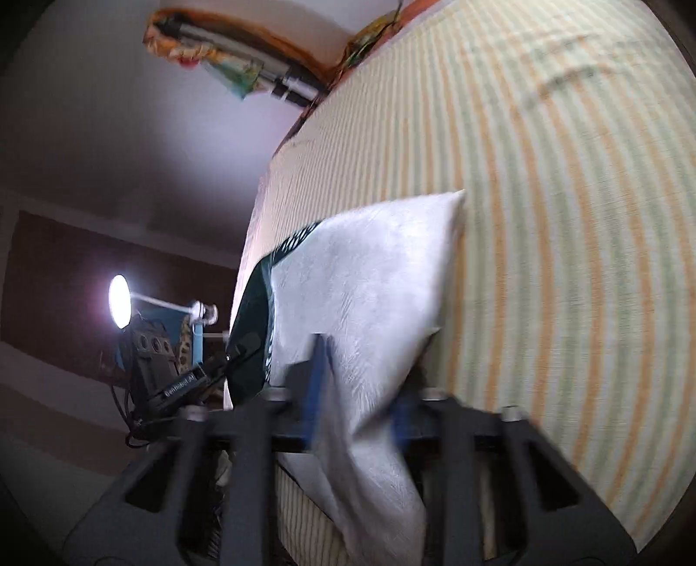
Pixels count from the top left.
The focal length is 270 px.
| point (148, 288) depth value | 127.0 centimeters. |
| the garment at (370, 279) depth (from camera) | 11.3 centimeters. |
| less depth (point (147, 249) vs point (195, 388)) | Point (195, 388). |
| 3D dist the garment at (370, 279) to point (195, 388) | 20.2 centimeters. |
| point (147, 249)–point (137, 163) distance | 92.4 centimeters. |
